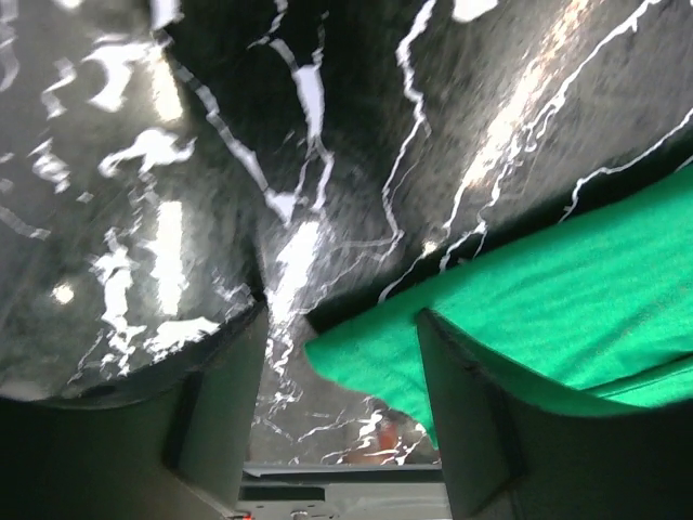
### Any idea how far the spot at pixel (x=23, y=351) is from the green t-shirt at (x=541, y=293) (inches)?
Around 7.5 inches

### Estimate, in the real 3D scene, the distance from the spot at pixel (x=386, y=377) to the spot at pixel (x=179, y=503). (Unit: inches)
Around 4.3 inches

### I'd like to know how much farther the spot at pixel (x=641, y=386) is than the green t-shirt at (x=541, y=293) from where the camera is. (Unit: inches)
Around 2.0 inches

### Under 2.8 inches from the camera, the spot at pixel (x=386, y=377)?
No

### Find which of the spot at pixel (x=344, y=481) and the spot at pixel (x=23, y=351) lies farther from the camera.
The spot at pixel (x=344, y=481)

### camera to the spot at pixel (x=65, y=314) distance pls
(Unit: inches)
Around 5.6 inches

